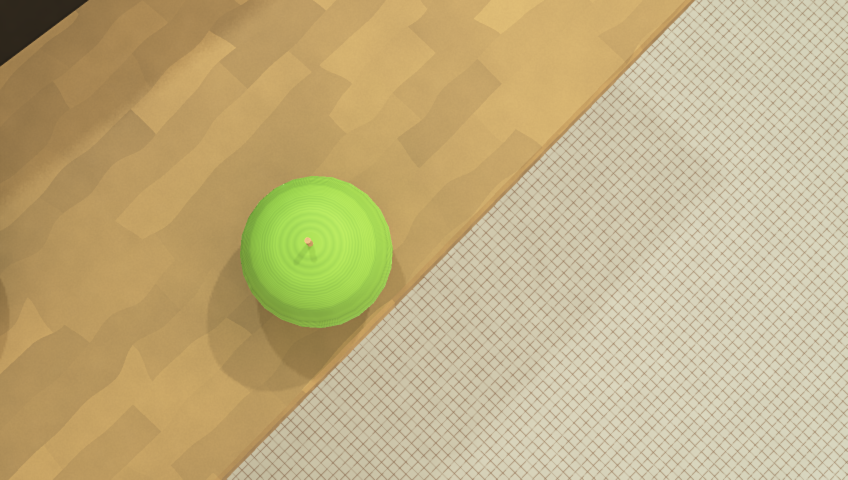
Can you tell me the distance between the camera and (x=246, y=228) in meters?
0.447

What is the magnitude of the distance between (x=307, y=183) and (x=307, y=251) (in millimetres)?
32

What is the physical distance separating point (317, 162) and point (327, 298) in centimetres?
8.6

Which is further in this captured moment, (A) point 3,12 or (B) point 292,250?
(A) point 3,12

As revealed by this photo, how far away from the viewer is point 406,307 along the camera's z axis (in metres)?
1.397

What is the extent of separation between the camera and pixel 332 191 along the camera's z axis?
44.1 centimetres

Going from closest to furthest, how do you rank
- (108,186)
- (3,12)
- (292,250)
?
(292,250) < (3,12) < (108,186)

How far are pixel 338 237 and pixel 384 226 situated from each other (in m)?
0.026

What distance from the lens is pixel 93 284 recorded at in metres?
0.487

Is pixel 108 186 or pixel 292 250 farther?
pixel 108 186

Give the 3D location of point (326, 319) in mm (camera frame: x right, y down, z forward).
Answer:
(-41, 33, 444)

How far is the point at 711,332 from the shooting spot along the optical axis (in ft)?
4.578

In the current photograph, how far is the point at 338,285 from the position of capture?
1.420ft

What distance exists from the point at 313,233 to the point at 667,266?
1043 millimetres

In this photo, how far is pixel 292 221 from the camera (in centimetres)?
43.2

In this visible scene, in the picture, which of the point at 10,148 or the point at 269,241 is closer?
the point at 269,241

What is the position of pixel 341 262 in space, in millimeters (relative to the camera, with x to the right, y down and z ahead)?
(-33, 9, 431)

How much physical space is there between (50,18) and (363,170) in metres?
0.161

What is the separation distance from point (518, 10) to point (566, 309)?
926 mm

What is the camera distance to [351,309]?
444mm

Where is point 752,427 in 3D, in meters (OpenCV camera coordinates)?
(0.426, 0.243, 1.381)

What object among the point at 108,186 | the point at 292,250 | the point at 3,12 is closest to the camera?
the point at 292,250

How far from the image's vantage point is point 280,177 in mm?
494
